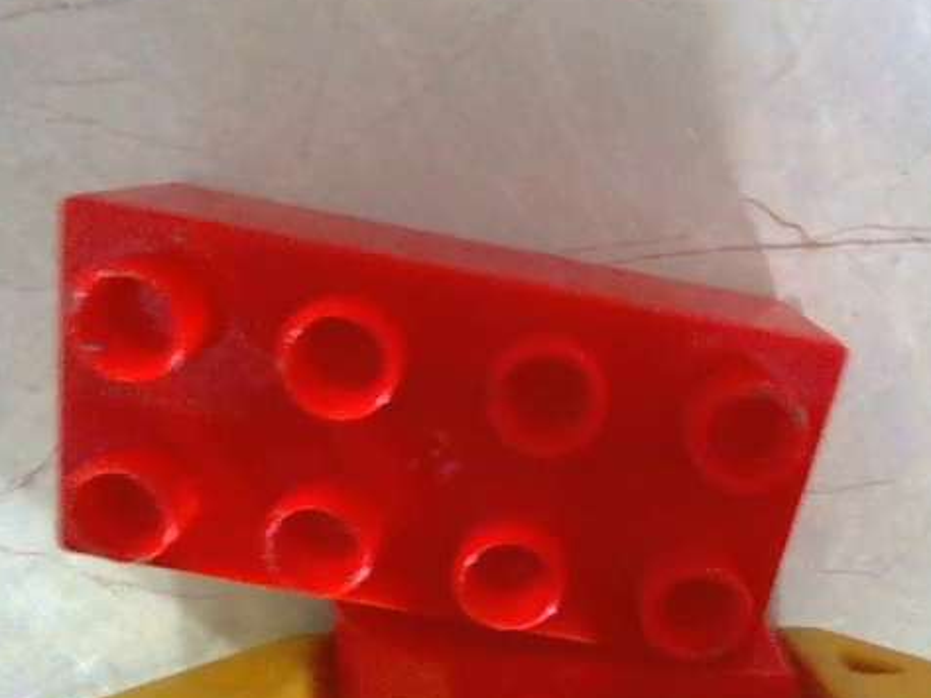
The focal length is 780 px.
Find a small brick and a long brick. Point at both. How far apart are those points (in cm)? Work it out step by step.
Small brick: at (550, 675), depth: about 7.0 cm
Long brick: at (432, 419), depth: about 6.2 cm
Difference across the image: about 2.5 cm
Depth difference = 7.0 - 6.2 = 0.8 cm
Total distance = sqrt(difference across the image^2 + depth difference^2) = sqrt(2.5^2 + 0.8^2) = 2.6 cm
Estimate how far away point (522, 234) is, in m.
0.078
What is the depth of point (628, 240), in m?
0.078
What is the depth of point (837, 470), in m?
0.086
